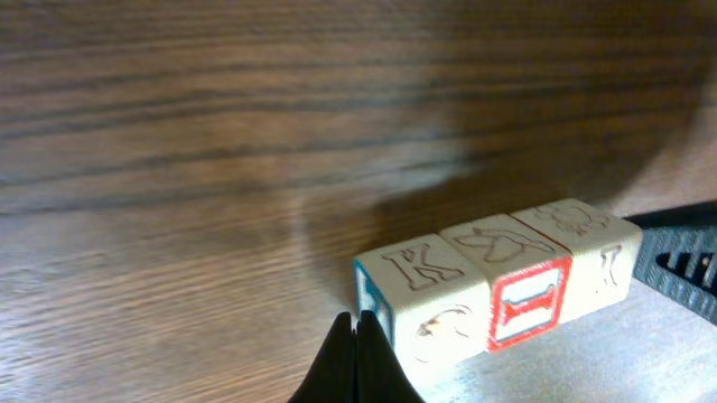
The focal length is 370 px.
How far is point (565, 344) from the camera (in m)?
0.19
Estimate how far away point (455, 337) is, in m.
0.10
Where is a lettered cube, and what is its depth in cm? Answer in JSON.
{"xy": [601, 239], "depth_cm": 11.6}
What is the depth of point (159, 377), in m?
0.11
